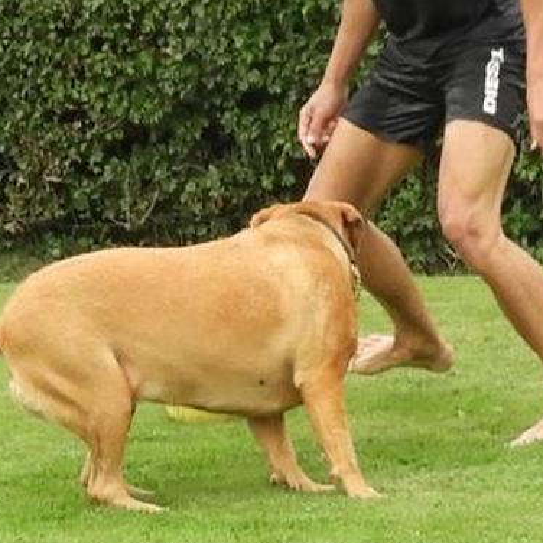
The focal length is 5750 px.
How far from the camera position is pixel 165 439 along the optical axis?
64.6 feet

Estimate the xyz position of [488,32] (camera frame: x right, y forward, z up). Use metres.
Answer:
(0.70, 18.45, 0.77)

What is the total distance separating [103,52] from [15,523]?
1265 cm

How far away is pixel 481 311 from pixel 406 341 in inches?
187

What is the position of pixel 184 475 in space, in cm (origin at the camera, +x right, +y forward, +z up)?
(-28, 1845, -66)

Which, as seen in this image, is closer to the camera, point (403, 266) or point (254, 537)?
point (254, 537)

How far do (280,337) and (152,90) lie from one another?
1222 cm

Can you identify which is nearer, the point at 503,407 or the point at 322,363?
the point at 322,363

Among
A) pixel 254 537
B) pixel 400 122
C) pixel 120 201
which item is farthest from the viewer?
pixel 120 201

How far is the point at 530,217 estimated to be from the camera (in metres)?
28.4

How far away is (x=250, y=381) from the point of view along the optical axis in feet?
56.7

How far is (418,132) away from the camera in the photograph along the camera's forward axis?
19250 millimetres

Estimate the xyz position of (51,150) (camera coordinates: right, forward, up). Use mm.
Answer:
(-1153, 30089, 631)

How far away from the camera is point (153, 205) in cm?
3011

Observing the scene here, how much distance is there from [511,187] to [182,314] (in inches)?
448

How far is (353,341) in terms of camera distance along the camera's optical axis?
17330 mm

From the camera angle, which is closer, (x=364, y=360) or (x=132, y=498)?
(x=132, y=498)

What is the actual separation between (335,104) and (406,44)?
128 centimetres

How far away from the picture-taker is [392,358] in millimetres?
20237

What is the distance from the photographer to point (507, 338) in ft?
76.5

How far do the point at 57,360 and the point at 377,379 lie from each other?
17.9 ft

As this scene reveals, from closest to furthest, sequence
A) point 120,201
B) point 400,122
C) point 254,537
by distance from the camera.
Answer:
point 254,537, point 400,122, point 120,201

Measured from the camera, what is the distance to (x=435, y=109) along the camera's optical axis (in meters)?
19.0
